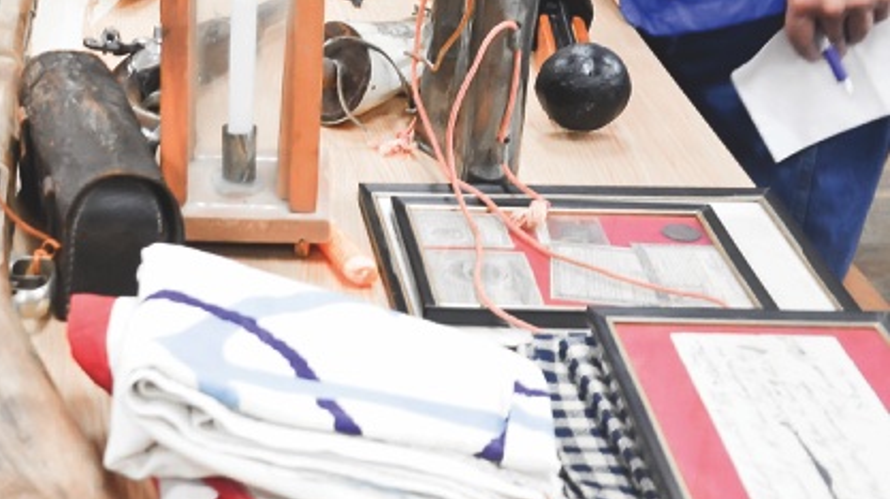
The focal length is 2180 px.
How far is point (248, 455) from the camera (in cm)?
157.0
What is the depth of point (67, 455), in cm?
156.8
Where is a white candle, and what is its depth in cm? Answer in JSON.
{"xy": [242, 58], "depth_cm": 188.0}
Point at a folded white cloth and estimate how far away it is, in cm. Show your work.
Location: (323, 404)
Endpoints: (109, 335), (553, 472)
Apparent span = √((553 − 109)² + (472 − 335)²) = 465 px
Actual span ≈ 33.8 cm
Distance from the camera = focal length × actual span / apparent span = 2180 × 33.8 / 465 = 158.5 cm
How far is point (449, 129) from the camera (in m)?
2.061
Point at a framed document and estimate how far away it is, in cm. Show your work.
Location: (592, 254)
Endpoints: (374, 246), (844, 288)
Apparent span = √((844 − 374)² + (288 − 246)²) = 472 px
Actual span ≈ 42.4 cm
Distance from the camera = focal length × actual span / apparent span = 2180 × 42.4 / 472 = 195.8 cm
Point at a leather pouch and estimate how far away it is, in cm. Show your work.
Location: (90, 175)
Endpoints: (60, 52), (120, 295)
Apparent span = √((120 − 60)² + (295 − 52)²) = 250 px
Actual span ≈ 21.0 cm
Distance from the camera = focal length × actual span / apparent span = 2180 × 21.0 / 250 = 183.1 cm
